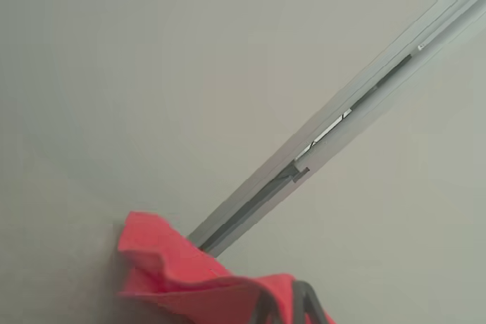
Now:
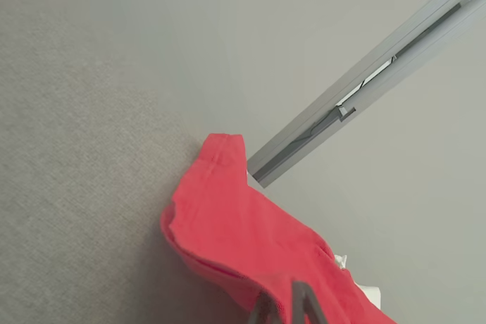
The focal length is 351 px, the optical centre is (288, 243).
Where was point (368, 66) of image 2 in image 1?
[319, 124]
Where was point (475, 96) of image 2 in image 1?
[435, 147]
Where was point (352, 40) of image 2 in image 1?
[299, 98]
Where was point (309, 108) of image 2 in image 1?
[257, 172]
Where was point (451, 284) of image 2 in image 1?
out of view
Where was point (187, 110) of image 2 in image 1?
[91, 231]
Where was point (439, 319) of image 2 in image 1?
out of view
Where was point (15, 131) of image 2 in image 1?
out of view
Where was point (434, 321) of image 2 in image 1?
out of view
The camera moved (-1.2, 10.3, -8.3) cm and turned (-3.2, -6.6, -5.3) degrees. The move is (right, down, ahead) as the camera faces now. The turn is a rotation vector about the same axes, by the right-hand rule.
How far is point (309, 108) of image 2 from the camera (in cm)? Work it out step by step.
Same point in image 1: (257, 172)
Lens distortion: small
Without the rotation = (257, 172) rotated by (3.2, 6.6, 5.3) degrees = (305, 151)
Disparity in y = 151 - 108 = 43 px
Pixels from centre = 151 - 243 = -92 px
Depth = (focal length · move down - pixels from centre · move ahead) / disparity = (351 · 10.3 - (-92) · (-8.3)) / 43 = (3615.3 - 763.6) / 43 = 2851.7 / 43 = 66.3 cm
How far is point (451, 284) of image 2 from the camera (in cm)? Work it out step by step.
Same point in image 1: out of view, so can't triangulate
Depth by eye ≈ 89.4 cm
